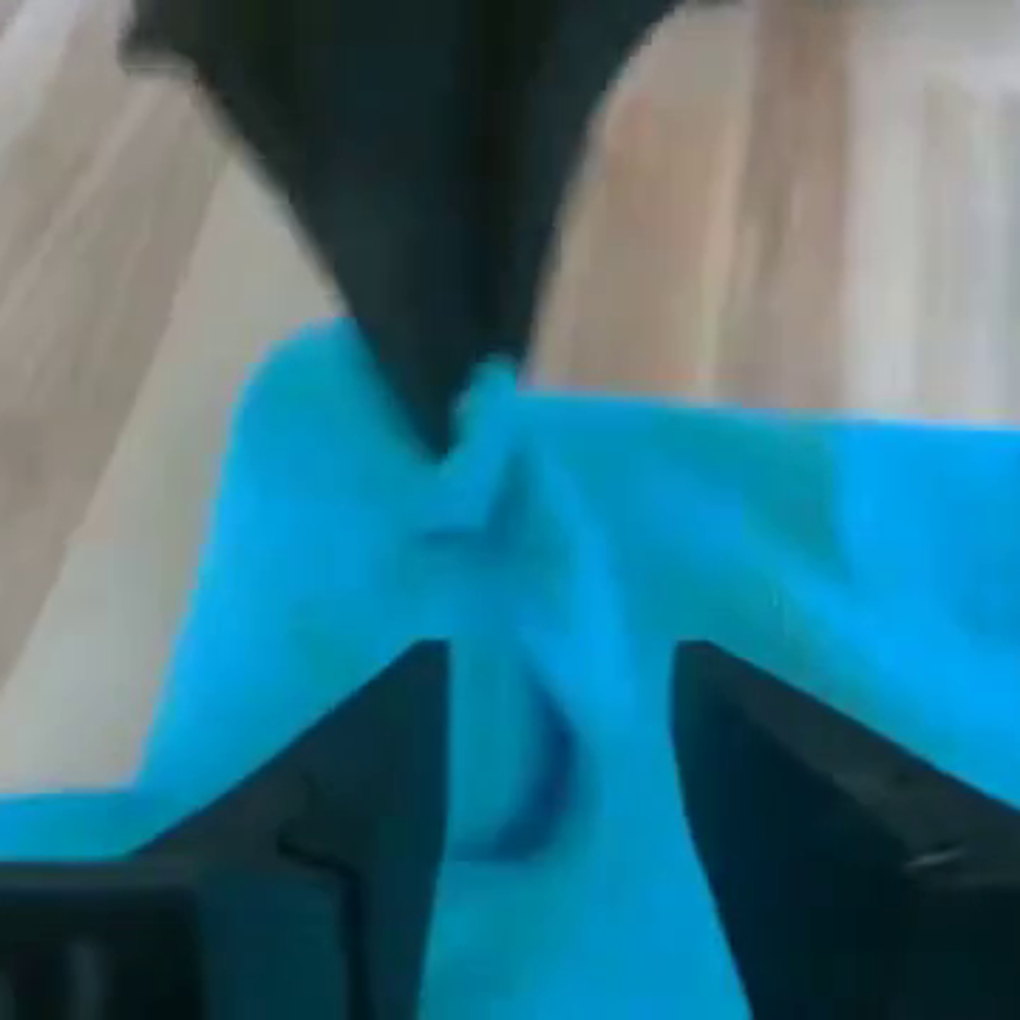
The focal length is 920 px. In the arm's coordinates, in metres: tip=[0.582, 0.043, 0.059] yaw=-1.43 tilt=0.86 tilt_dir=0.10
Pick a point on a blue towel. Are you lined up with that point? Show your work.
Blue towel: at (933, 568)
Where the gripper would land if lowered vertically: (512, 794)
Gap right in the image ≈ 0.087 m
Gap up in the image ≈ 0.044 m
Image right, in the arm's axes = (cos(yaw), sin(yaw)) = (cos(-1.43), sin(-1.43)) = (0.140, -0.990)
Image up, in the arm's axes = (-sin(yaw), cos(yaw)) = (0.990, 0.140)
Move = gap right * image right + gap up * image up = 0.087 * (0.140, -0.990) + 0.044 * (0.990, 0.140) = (0.056, -0.080) m
Goal = tip + move = (0.582, 0.043) + (0.056, -0.080) = (0.638, -0.037) m
Distance to move = sqrt(0.056^2 + (-0.080)^2) = 0.098 m
Lined up (within 0.02 m)? 0.098 >= 0.02, so no
